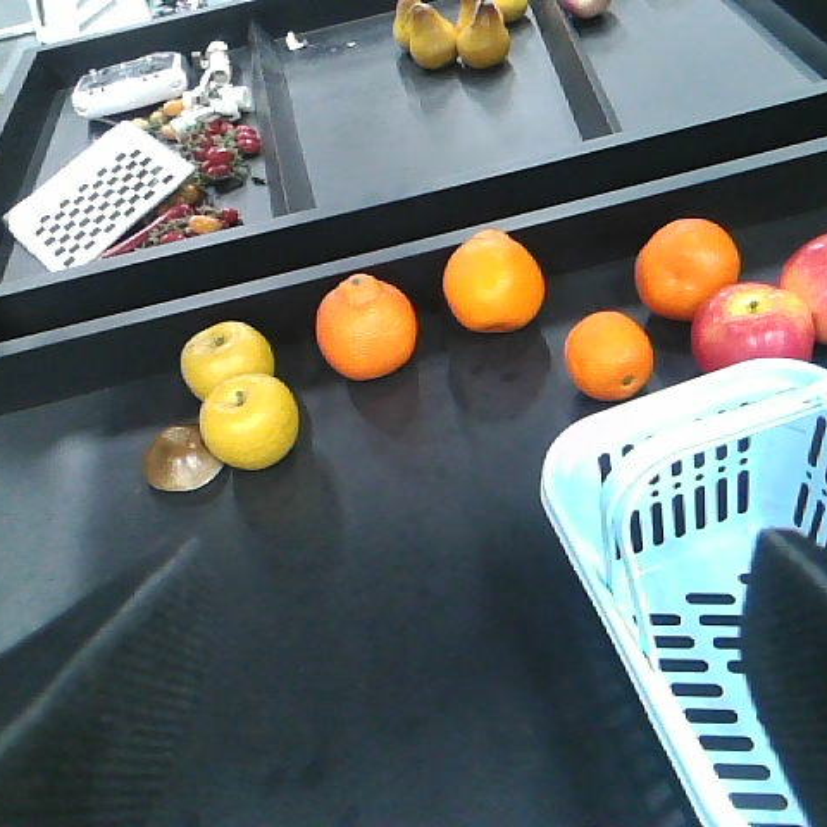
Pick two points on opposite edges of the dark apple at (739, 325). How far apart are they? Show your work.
Real span ≈ 8.9 cm
Edge pixels: (692, 331), (810, 317)
Apparent span = √((810 - 692)² + (331 - 317)²) = 119 px
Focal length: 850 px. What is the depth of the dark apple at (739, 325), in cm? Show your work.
Depth = focal length × real span / apparent span = 850 × 8.9 / 119 = 63.6 cm
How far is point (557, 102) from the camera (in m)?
1.119
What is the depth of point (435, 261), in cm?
82.0
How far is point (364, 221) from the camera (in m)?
0.891
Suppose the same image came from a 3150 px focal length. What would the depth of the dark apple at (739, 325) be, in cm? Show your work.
Depth = focal length × real span / apparent span = 3150 × 8.9 / 119 = 235.6 cm
